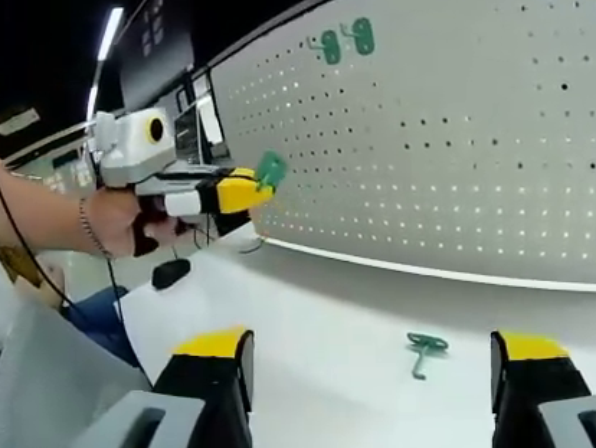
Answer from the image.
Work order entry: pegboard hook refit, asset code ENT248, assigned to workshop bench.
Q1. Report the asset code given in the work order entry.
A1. ENT248

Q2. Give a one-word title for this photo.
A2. Pegboard

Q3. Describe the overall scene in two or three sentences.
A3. A white pegboard with rows of small holes stands behind a white table, with two green hooks near the board's top edge and another green hook lying on the table. On the left, a person's hand holds a white device with yellow and black tips that grip a green piece. Two more yellow and black jaws are visible at the bottom of the view.

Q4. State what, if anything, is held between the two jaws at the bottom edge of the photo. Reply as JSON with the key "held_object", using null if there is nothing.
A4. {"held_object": null}

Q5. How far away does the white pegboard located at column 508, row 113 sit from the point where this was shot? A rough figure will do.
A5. Estimated at 0.22 metres.

